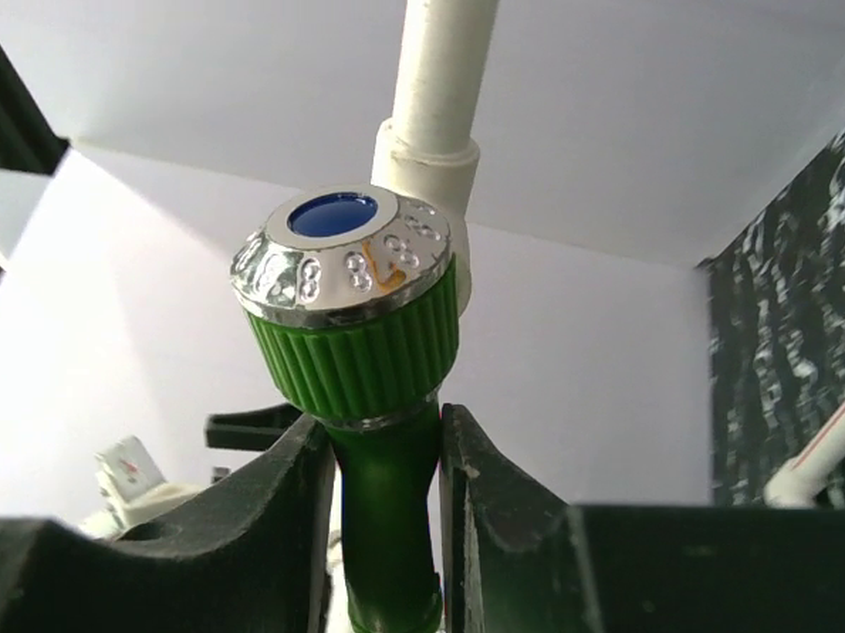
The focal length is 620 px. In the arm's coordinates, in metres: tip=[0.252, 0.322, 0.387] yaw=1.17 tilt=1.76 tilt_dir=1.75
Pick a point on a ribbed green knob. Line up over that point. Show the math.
Ribbed green knob: pixel (341, 270)
Where the gripper would land: right of the picture
Error right in the picture ≈ 0.021 m, after correcting for the viewing angle (in raw pixels, the point is left of the landing spot)
Error up in the picture ≈ -0.059 m
Picture right, in the arm's axes = (cos(yaw), sin(yaw)) = (cos(1.17), sin(1.17)) = (0.390, 0.921)
Picture up, in the arm's axes = (-sin(yaw), cos(yaw)) = (-0.921, 0.390)
Move = error right × picture right + error up × picture up = 0.021 × (0.390, 0.921) + (-0.059) × (-0.921, 0.390) = (0.063, -0.004) m
New position = tip + move = (0.252, 0.322) + (0.063, -0.004) = (0.315, 0.318) m
Distance to move = √(0.063² + (-0.004)²) = 0.063 m
Lined up to begin with (within 0.02 m)? 0.063 ≥ 0.02, so no
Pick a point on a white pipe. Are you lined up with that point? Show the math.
White pipe: pixel (425, 155)
Where the gripper would land: right of the picture
Error right in the picture ≈ 0.081 m, after correcting for the viewing angle (in raw pixels, the point is left of the landing spot)
Error up in the picture ≈ 0.028 m
Picture right, in the arm's axes = (cos(yaw), sin(yaw)) = (cos(1.17), sin(1.17)) = (0.390, 0.921)
Picture up, in the arm's axes = (-sin(yaw), cos(yaw)) = (-0.921, 0.390)
Move = error right × picture right + error up × picture up = 0.081 × (0.390, 0.921) + 0.028 × (-0.921, 0.390) = (0.006, 0.086) m
New position = tip + move = (0.252, 0.322) + (0.006, 0.086) = (0.258, 0.408) m
Distance to move = √(0.006² + 0.086²) = 0.086 m
Lined up (within 0.02 m)? 0.086 ≥ 0.02, so no
